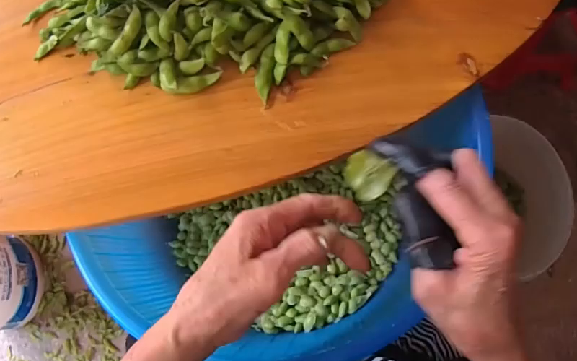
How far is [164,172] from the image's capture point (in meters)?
0.329

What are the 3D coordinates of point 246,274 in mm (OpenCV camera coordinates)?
(-25, 55, 256)

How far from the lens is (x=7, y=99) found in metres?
0.346

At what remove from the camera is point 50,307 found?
1.005 metres

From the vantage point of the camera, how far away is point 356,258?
308 millimetres

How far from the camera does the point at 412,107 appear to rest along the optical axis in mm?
332

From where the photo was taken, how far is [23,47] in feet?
1.200

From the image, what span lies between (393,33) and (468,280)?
0.217 meters

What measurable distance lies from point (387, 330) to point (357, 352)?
0.031m

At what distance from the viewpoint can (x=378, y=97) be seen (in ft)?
1.089

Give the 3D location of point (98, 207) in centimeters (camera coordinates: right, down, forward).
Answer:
(-14.8, 1.8, 32.5)

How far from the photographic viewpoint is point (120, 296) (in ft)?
1.243

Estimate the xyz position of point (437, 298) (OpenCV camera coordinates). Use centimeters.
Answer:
(8.5, 6.5, 23.5)

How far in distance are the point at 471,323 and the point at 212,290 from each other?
0.154m

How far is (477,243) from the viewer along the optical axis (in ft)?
0.737
